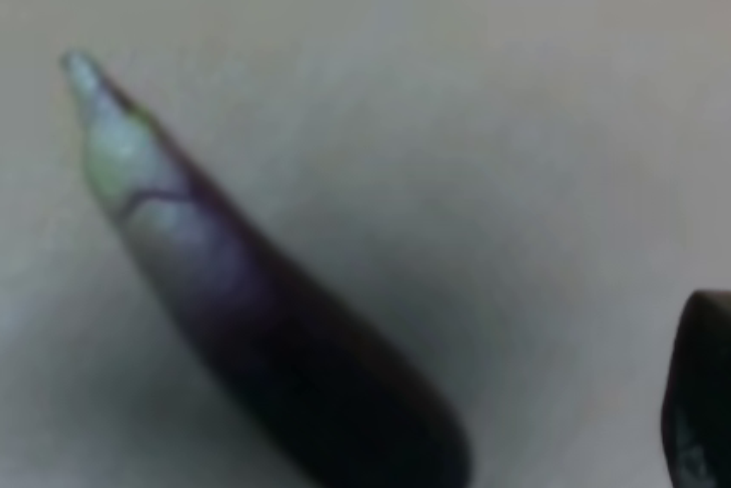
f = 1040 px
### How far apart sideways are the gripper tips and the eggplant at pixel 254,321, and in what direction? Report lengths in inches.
0.3 inches left

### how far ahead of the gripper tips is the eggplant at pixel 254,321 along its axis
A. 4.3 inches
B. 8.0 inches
A.

